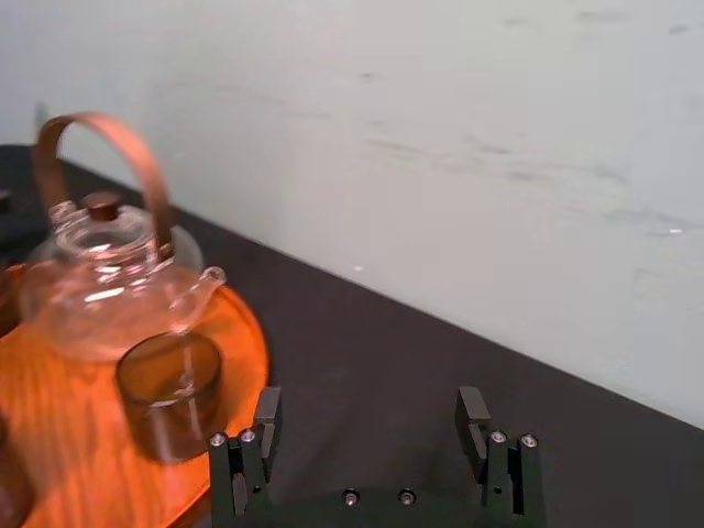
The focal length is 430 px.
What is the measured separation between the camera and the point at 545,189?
36.5 centimetres

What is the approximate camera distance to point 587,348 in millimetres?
400

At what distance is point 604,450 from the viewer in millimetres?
339

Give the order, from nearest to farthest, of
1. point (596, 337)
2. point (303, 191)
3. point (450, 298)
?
point (596, 337) → point (450, 298) → point (303, 191)

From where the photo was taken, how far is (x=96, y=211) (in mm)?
331

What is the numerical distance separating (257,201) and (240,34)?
0.612ft

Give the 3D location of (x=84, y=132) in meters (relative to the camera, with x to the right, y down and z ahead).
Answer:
(-0.431, -0.221, 0.685)

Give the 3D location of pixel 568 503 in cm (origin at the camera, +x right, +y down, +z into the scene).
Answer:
(14.8, 16.1, 29.6)

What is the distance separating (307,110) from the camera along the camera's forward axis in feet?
1.491

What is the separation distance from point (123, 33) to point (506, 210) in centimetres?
52.7

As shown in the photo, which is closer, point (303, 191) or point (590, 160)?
point (590, 160)

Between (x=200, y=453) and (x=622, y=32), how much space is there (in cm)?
40.9

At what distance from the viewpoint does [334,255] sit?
51.4 cm

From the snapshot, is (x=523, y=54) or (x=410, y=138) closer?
(x=523, y=54)

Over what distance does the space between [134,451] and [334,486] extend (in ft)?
0.449

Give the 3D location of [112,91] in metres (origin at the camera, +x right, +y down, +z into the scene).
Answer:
(-0.342, -0.254, 0.608)

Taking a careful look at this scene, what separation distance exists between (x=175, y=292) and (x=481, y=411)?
26.7 cm

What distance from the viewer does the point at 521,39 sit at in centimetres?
33.0

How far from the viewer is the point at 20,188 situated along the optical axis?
628 mm

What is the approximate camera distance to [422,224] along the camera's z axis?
43.8 cm

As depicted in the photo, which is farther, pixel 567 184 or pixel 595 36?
pixel 567 184

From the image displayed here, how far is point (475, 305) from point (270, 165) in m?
0.282

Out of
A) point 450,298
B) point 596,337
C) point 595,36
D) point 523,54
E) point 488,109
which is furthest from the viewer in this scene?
point 450,298
